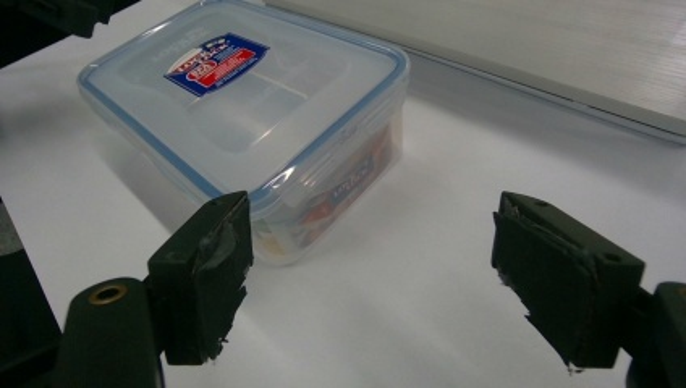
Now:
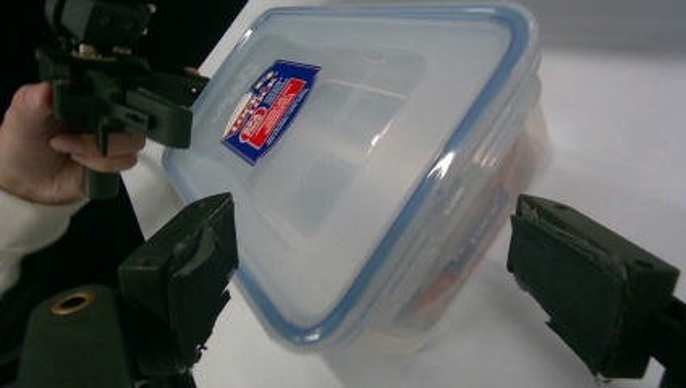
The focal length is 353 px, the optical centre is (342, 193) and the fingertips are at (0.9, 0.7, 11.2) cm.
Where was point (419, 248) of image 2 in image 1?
[326, 159]
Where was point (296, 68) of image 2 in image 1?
[247, 43]
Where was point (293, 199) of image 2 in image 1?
[230, 126]
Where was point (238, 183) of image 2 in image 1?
[181, 108]
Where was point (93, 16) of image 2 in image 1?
out of view
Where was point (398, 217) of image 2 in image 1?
[317, 139]
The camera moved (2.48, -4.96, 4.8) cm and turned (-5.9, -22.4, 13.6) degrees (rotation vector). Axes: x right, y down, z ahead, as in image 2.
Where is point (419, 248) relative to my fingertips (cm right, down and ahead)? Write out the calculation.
Match in image 1: (326, 159)
Lens distortion: small
Corrected for the turn = (326, 159) rotated by (5.9, 22.4, -13.6) degrees = (456, 106)
Shift in y = 106 - 248 = -142 px
Pixels from centre = 106 - 193 = -87 px
Depth = (focal length * move down - pixels from centre * move ahead) / shift = (353 * (-4.96) - (-87) * 4.8) / (-142) = (-1750.88 - (-417.6)) / (-142) = -1333.28 / (-142) = 9.4 cm
Right of the camera = (x - centre x) * depth / focal length = (419 - 342) * 9.4 / 353 = 2.1 cm
Down from the camera = (y - centre y) * depth / focal length = (248 - 193) * 9.4 / 353 = 1.5 cm
Offset = (right, down, depth) - fingertips = (2.1, 1.5, 9.4) - (0.9, 0.7, 11.2) = (1.2, 0.8, -1.8) cm
Would the fingertips close on that exact spot? yes
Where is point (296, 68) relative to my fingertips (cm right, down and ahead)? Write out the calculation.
Match in image 1: (247, 43)
Lens distortion: small
Corrected for the turn = (247, 43) rotated by (5.9, 22.4, -13.6) degrees = (348, 17)
Shift in x = 348 - 296 = 52 px
Pixels from centre = 348 - 342 = 6 px
Depth = (focal length * move right - pixels from centre * move ahead) / shift = (353 * 2.48 - 6 * 4.8) / 52 = (875.44 - 28.8) / 52 = 846.64 / 52 = 16.3 cm
Right of the camera = (x - centre x) * depth / focal length = (296 - 342) * 16.3 / 353 = -2.1 cm
Down from the camera = (y - centre y) * depth / focal length = (68 - 193) * 16.3 / 353 = -5.8 cm
Offset = (right, down, depth) - fingertips = (-2.1, -5.8, 16.3) - (0.9, 0.7, 11.2) = (-3.0, -6.5, 5.1) cm
Would the fingertips close on that exact spot? no
